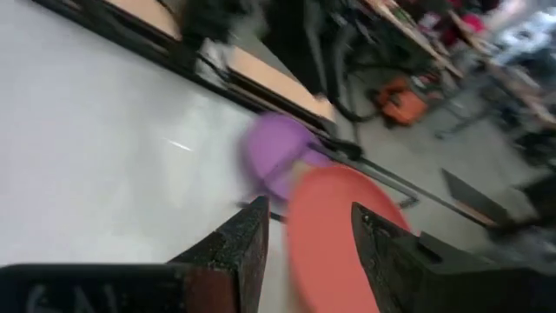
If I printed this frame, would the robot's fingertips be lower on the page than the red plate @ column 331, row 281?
No.

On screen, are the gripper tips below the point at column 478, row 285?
No.

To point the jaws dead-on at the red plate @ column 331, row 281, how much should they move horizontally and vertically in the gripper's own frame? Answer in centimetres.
Adjust 4.1 cm right and 15.5 cm down.

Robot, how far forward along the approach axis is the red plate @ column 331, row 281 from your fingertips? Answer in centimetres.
12.1 cm.

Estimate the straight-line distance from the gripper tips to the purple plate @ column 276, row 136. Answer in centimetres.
45.0 cm in a straight line.

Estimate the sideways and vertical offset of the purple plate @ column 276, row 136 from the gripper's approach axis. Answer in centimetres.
Move the gripper 1.7 cm left and 9.9 cm down.

